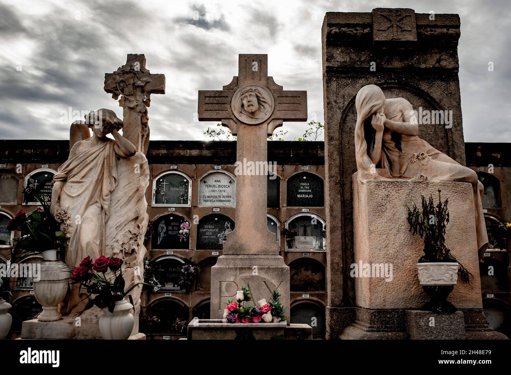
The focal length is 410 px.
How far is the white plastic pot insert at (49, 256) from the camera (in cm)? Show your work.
Edge pixels: (41, 255), (57, 255)
Actual size: about 16.3 cm
Size in the image = 57 - 41 = 16 px
Depth = focal length * actual size / size in the image = 410 * 16.3 / 16 = 417.7 cm
